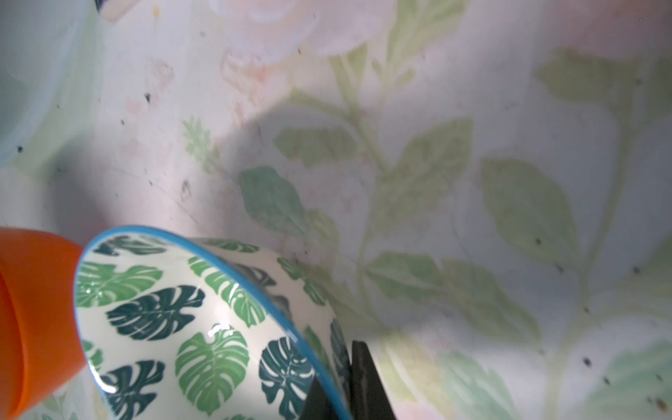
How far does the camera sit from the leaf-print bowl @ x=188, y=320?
Close to 133 mm.
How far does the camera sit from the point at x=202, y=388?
Close to 132 mm.
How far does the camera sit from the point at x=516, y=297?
Close to 98 mm.
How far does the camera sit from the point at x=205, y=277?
Close to 130 mm.
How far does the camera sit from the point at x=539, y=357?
Close to 97 mm.
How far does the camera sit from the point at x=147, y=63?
Close to 156 mm.
